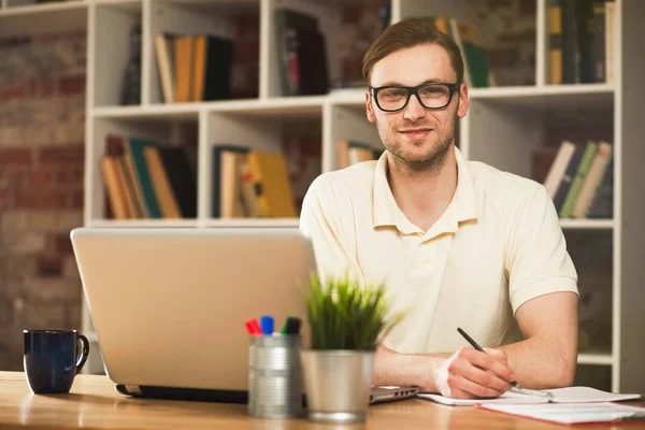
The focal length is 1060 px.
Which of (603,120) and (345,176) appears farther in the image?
(603,120)

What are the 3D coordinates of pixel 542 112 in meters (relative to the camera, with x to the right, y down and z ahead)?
(0.74, -0.35, 3.58)

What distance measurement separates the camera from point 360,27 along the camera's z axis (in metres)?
3.90

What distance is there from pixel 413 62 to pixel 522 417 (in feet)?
3.50

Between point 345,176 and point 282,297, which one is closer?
point 282,297

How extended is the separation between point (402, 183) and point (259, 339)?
102cm

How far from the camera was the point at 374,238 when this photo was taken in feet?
7.77

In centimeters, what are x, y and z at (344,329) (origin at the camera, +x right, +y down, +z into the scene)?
(3, 16, 145)

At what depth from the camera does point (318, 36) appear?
373 cm

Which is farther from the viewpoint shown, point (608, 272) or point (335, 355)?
point (608, 272)

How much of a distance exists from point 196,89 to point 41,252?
116 centimetres

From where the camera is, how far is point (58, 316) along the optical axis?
4387 mm

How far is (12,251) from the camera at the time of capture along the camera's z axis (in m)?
4.51

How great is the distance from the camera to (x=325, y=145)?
3.52 meters

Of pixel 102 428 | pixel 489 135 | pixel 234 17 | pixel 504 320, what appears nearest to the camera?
pixel 102 428

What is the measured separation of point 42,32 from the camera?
4.46 meters

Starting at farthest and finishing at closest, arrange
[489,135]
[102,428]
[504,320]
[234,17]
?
1. [234,17]
2. [489,135]
3. [504,320]
4. [102,428]

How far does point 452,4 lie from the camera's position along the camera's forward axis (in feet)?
11.8

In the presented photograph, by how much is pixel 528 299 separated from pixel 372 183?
1.53 ft

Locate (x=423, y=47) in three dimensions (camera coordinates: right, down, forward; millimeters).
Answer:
(229, -381, 2416)

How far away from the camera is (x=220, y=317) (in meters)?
1.60

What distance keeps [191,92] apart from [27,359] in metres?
2.07

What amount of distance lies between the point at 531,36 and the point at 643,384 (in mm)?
1240
